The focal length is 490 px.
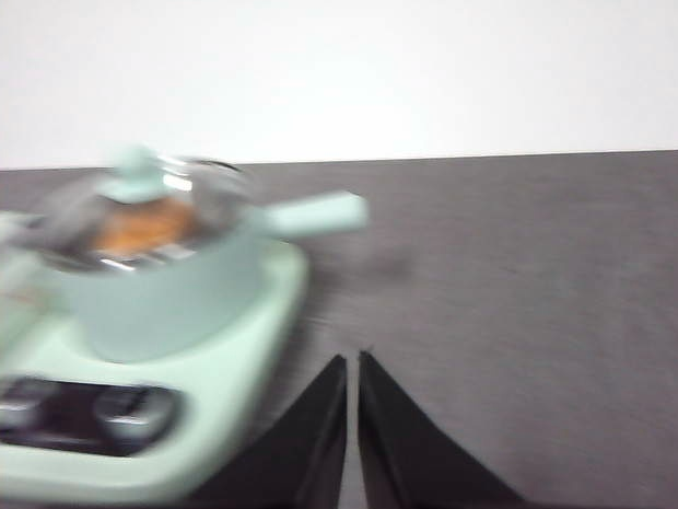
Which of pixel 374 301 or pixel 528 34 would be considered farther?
pixel 528 34

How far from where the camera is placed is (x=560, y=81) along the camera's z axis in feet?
2.14

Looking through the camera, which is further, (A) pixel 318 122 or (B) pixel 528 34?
(A) pixel 318 122

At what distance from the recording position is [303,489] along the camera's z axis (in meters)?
0.07

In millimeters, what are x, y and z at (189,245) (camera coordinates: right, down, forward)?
(-96, -6, 319)

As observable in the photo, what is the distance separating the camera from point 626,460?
312 millimetres

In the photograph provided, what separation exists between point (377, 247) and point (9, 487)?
37.6cm

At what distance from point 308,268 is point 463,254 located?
0.540 feet

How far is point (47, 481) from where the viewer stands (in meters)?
0.28

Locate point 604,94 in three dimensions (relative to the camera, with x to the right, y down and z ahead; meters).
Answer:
(0.352, -0.212, 0.650)

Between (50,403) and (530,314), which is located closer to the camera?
(50,403)

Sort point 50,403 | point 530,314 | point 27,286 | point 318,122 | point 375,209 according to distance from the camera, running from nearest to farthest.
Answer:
point 50,403
point 27,286
point 530,314
point 375,209
point 318,122

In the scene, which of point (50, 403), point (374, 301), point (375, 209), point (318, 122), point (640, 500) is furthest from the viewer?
point (318, 122)

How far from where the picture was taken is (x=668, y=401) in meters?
0.34

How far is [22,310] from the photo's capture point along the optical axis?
379mm

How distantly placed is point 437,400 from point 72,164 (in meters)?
0.77

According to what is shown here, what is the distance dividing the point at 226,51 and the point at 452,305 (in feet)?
1.63

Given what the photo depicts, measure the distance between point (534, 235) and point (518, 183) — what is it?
13.2 cm

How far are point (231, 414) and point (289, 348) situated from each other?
121mm

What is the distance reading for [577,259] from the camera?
492mm

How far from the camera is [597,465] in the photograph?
311 millimetres

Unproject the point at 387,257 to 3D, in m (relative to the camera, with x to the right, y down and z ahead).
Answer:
(0.052, 0.004, 0.529)

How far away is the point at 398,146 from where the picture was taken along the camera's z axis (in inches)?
29.03
